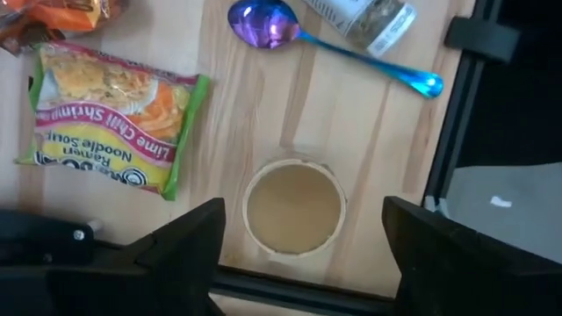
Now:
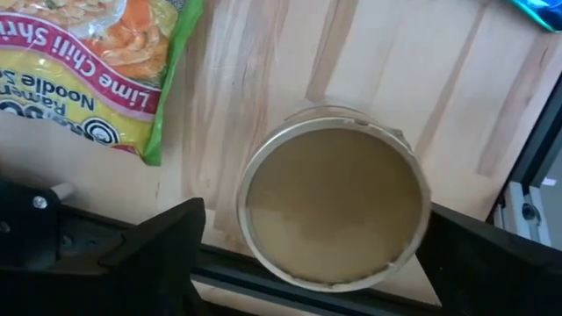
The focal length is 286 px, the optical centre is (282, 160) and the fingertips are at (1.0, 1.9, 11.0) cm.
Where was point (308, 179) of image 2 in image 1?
[281, 194]
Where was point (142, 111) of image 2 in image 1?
[164, 160]
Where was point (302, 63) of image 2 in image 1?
[275, 122]
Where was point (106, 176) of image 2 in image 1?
[129, 212]
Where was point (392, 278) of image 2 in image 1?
[338, 270]
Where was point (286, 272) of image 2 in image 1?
[272, 249]
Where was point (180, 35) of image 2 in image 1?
[191, 108]
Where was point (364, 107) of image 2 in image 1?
[321, 149]
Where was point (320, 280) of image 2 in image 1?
[292, 252]
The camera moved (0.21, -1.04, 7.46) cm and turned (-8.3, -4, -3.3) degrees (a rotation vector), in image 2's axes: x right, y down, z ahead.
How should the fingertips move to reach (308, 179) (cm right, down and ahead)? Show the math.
In image 1: (281, 194)
Lens distortion: small
Without the rotation = (281, 194) rotated by (8.3, 4, 3.3) degrees = (300, 153)
Shift in y = 153 - 179 = -26 px
Pixels from centre = 153 - 160 = -7 px
Depth = (focal length × move down - pixels from centre × move ahead) / shift = (286 × (-1.04) - (-7) × 7.46) / (-26) = (-297.44 - (-52.22)) / (-26) = -245.22 / (-26) = 9.4 cm
Right of the camera = (x - centre x) × depth / focal length = (308 - 282) × 9.4 / 286 = 0.9 cm
Down from the camera = (y - centre y) × depth / focal length = (179 - 160) × 9.4 / 286 = 0.6 cm
From the fingertips = (right, down, depth) - fingertips = (0.9, 0.6, 9.4) - (1.0, 1.9, 11.0) = (-0.1, -1.3, -1.6) cm
Is that point where the fingertips would close? maybe
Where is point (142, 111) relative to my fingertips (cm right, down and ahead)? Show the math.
In image 1: (164, 160)
Lens distortion: small
Without the rotation = (164, 160) rotated by (8.3, 4, 3.3) degrees = (187, 113)
Shift in x = 187 - 142 = 45 px
Pixels from centre = 187 - 282 = -95 px
Depth = (focal length × move right - pixels from centre × move ahead) / shift = (286 × 0.21 - (-95) × 7.46) / 45 = (60.06 - (-708.7)) / 45 = 768.76 / 45 = 17.1 cm
Right of the camera = (x - centre x) × depth / focal length = (142 - 282) × 17.1 / 286 = -8.4 cm
Down from the camera = (y - centre y) × depth / focal length = (111 - 160) × 17.1 / 286 = -2.9 cm
From the fingertips = (right, down, depth) - fingertips = (-8.4, -2.9, 17.1) - (1.0, 1.9, 11.0) = (-9.4, -4.8, 6.1) cm
Is that point where the fingertips would close? no
